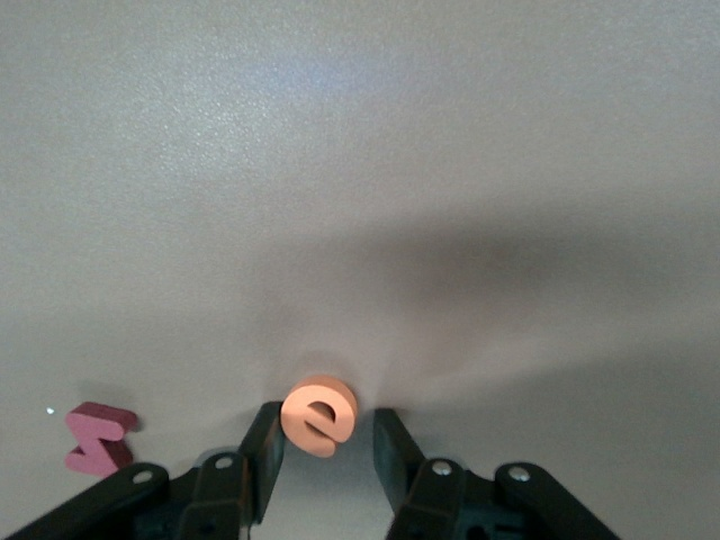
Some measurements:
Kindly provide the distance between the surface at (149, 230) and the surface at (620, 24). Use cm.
15.9cm
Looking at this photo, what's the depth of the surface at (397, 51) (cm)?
13.0cm
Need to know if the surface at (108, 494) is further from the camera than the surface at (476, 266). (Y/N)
N
